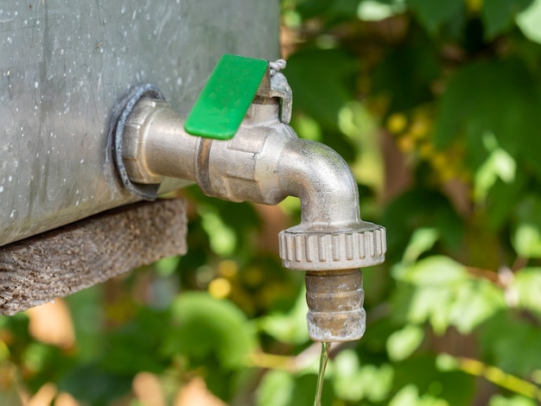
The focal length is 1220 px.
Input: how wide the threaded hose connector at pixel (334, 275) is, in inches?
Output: Around 1.3 inches.
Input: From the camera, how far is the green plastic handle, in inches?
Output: Around 14.0 inches.
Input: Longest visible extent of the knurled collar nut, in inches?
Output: Around 1.2 inches.
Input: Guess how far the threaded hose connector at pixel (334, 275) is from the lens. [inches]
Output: Around 14.2 inches.
